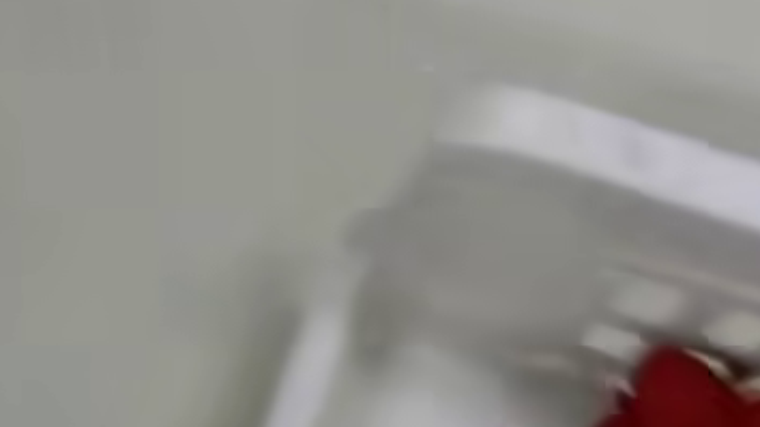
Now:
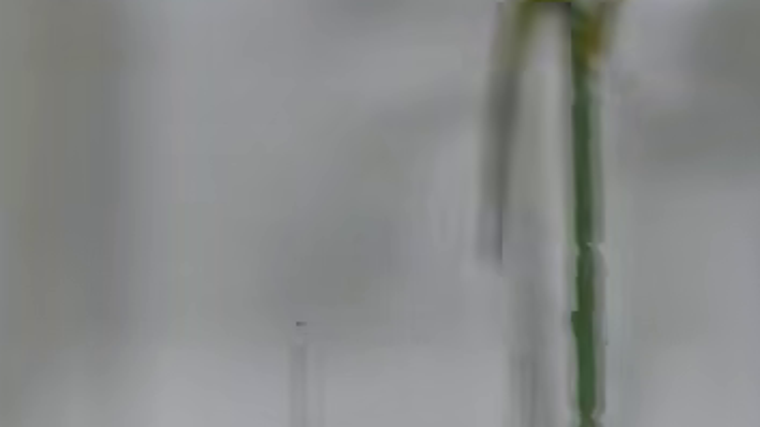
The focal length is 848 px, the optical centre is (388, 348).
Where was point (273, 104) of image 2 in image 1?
out of view
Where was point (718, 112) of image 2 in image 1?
out of view
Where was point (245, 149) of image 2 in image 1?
out of view
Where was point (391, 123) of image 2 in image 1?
out of view
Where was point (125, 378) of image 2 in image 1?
out of view
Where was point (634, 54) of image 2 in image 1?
out of view
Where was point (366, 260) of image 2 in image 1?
out of view
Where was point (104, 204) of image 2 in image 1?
out of view
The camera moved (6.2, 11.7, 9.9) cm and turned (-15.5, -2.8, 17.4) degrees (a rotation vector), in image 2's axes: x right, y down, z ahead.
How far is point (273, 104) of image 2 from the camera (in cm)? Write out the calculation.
Match in image 1: out of view, so can't triangulate
Depth by eye ~ 18.3 cm
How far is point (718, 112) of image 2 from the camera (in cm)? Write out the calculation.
Match in image 1: out of view, so can't triangulate
Depth by eye ~ 17.5 cm
